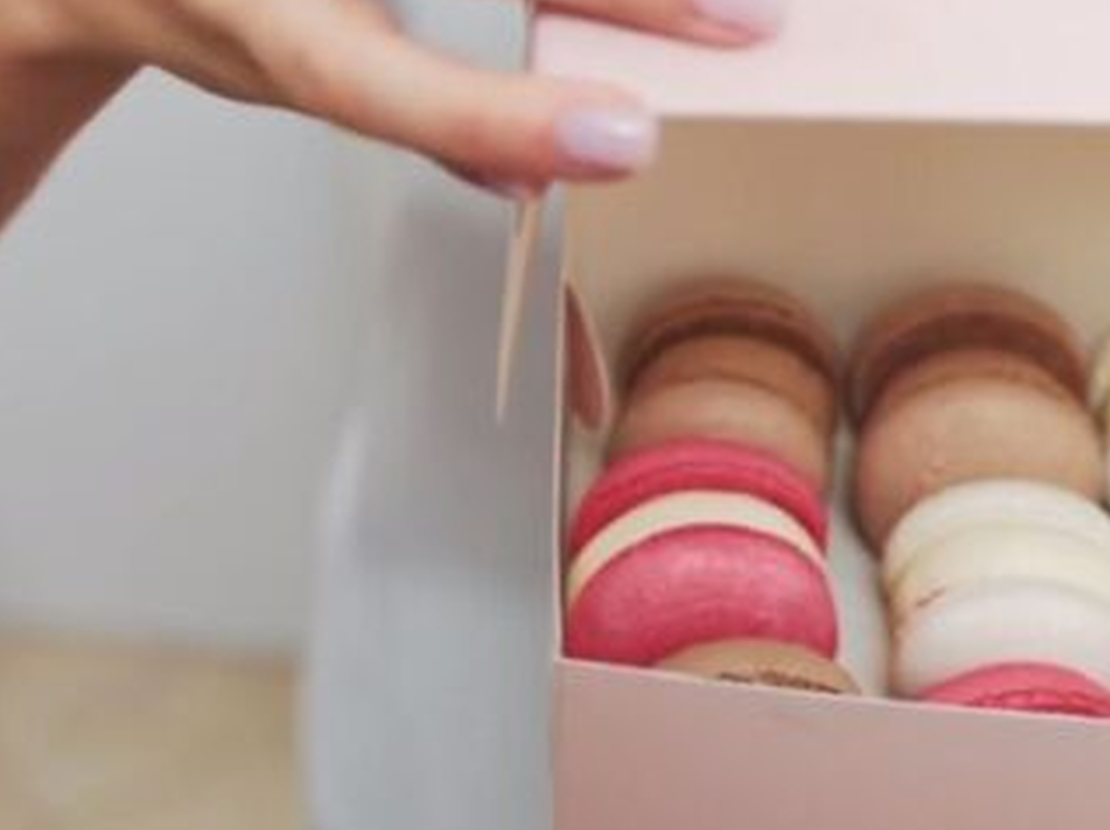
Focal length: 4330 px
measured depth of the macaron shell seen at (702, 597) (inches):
28.6
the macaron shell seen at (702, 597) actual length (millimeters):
44
